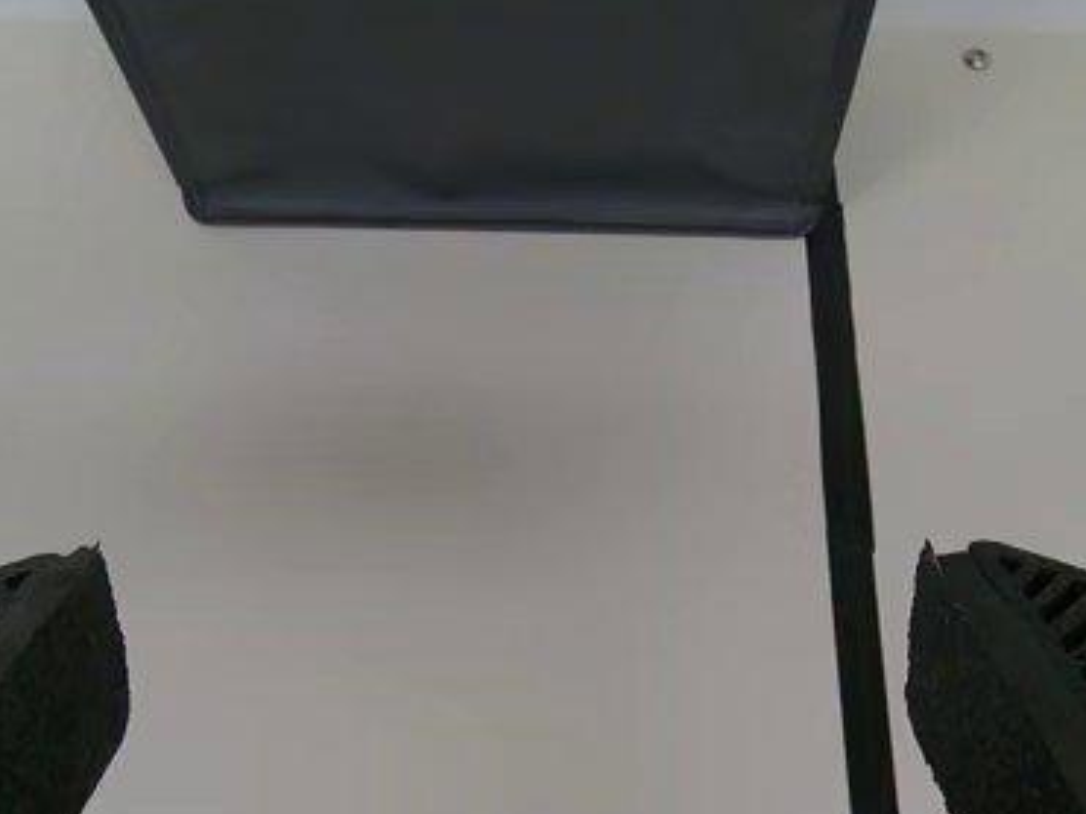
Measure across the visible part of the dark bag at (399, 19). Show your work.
Physical span: about 29.4 cm
Edges: (98, 19), (867, 19)
Span in the image = 867 - 98 = 769 px
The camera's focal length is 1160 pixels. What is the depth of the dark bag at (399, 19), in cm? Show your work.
Depth = focal length * physical span / span in the image = 1160 * 29.4 / 769 = 44.3 cm
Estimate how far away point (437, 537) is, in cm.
47.3
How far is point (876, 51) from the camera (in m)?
0.595
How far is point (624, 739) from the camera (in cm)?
44.1
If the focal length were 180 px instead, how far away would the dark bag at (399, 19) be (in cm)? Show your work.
Depth = focal length * physical span / span in the image = 180 * 29.4 / 769 = 6.9 cm
